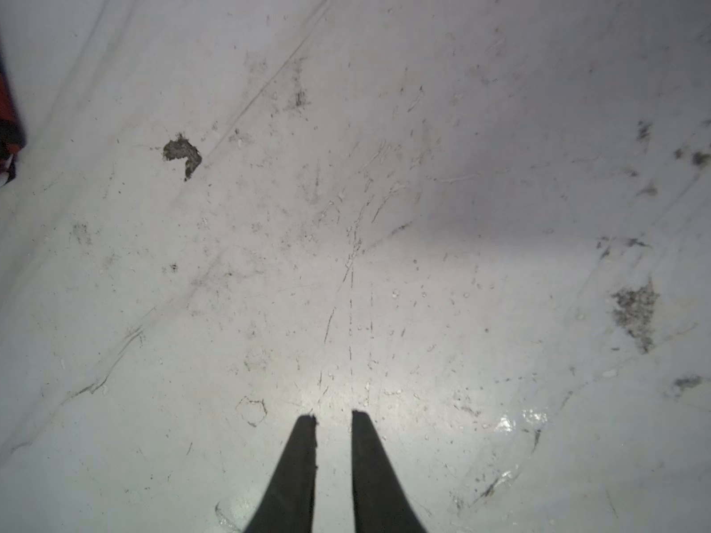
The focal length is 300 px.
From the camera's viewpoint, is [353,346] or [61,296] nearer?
[353,346]

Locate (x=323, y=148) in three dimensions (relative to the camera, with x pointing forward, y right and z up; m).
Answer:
(0.164, -0.018, 0.062)

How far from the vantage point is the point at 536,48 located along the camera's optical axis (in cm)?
13.4

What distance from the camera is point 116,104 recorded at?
0.642 ft

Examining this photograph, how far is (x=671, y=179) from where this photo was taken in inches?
5.14

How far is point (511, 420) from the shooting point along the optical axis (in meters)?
0.161

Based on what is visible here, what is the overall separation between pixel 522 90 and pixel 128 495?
0.399 m

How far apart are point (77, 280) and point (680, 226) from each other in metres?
0.379

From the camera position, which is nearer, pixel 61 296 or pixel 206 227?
pixel 206 227

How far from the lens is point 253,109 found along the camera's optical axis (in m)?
0.170

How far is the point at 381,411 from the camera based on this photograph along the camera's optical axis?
0.586 ft

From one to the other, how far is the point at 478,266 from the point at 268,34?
16.3 cm

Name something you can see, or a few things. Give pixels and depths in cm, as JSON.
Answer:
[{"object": "dark scrap", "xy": [182, 154], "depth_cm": 18.7}]

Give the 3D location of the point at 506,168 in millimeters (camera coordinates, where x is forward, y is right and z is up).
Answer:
(144, 69, 43)

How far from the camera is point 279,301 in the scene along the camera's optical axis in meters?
0.186

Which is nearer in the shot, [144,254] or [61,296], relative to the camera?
[144,254]

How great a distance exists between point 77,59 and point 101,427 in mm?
282

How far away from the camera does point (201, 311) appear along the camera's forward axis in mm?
203
